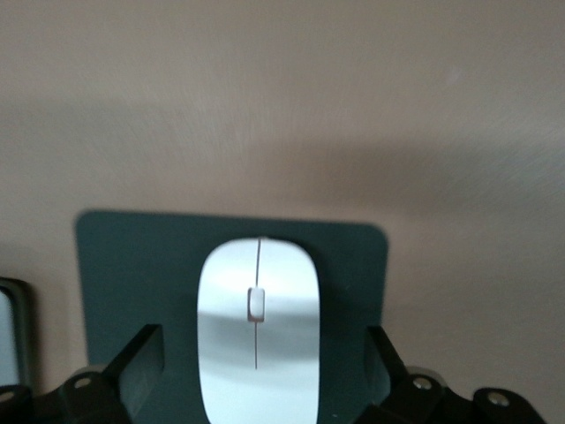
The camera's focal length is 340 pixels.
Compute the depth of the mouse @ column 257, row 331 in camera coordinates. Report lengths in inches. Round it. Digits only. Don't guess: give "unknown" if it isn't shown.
6
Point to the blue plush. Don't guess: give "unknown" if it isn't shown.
unknown
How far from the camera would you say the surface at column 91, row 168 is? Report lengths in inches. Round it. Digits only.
7
